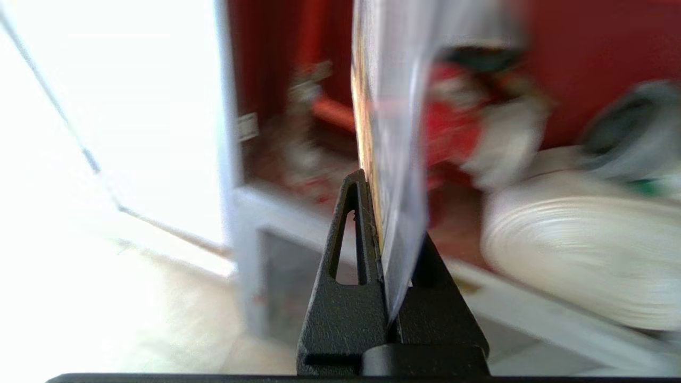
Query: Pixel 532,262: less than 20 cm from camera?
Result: No.
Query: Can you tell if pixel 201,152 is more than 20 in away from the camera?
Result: Yes.
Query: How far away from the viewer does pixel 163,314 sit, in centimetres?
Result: Depth: 126.3 cm.
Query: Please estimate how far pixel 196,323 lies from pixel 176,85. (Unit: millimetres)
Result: It comes to 921 mm.
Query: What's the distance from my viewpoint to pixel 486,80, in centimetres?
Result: Pixel 486,80 sits about 35.9 cm away.
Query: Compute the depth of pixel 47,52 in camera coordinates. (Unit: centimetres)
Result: Maybe 76.0 cm.
